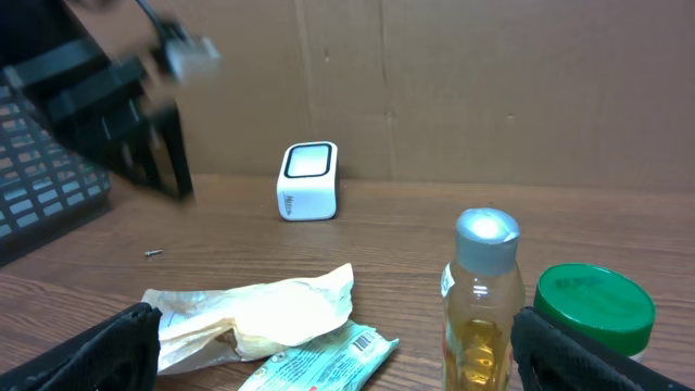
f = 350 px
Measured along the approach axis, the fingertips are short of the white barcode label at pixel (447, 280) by 9 centimetres.
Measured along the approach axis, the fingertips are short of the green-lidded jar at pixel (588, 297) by 11 centimetres.
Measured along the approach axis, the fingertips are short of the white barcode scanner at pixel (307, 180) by 42 centimetres.
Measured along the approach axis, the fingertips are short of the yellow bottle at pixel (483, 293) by 7 centimetres.
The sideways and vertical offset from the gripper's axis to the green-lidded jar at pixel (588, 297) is 16 centimetres to the right and 9 centimetres down.
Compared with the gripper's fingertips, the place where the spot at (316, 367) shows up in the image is lower.
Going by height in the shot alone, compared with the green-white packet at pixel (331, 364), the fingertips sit higher.
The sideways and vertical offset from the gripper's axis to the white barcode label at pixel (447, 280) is 6 centimetres to the right and 5 centimetres down.
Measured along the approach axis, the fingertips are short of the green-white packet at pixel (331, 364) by 12 centimetres.
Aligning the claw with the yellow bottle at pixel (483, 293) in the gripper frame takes 7 centimetres to the right and 5 centimetres down.
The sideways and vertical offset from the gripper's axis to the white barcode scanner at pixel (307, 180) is 6 centimetres to the left and 13 centimetres down.
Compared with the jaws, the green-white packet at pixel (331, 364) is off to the left.
